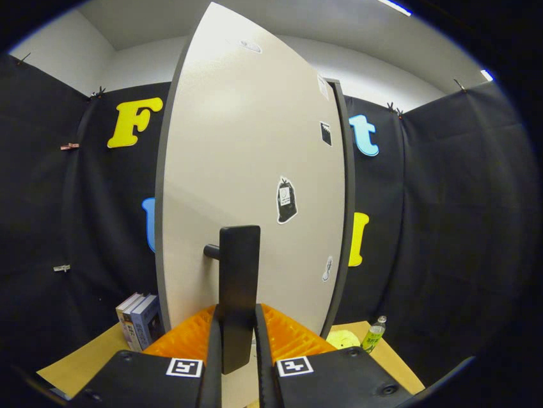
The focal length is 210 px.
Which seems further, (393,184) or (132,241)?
(393,184)

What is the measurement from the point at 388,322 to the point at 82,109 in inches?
88.37

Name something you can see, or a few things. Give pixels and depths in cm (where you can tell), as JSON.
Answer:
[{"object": "shoe cabinet door", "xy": [248, 170]}, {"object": "small bottle", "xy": [373, 334], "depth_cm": 50.5}, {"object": "light wooden table", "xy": [82, 365]}]

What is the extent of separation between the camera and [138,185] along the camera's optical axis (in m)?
0.736

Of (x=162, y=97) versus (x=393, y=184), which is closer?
(x=162, y=97)

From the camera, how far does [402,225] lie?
3.285ft

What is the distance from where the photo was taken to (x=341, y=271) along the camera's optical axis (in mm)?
384

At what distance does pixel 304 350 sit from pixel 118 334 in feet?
2.778

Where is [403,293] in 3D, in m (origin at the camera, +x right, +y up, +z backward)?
(0.761, -0.533, -0.890)

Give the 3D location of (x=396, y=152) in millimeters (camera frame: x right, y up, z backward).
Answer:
(724, 345, -1016)

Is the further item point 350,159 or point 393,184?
point 393,184

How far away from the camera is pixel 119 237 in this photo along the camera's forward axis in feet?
2.301

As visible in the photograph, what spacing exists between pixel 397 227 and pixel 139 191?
1.281 metres

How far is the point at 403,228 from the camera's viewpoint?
39.03 inches

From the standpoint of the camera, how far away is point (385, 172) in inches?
39.40

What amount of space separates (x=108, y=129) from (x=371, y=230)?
1.422 m

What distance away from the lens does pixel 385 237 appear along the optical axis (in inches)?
39.21

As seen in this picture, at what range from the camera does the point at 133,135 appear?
29.11 inches
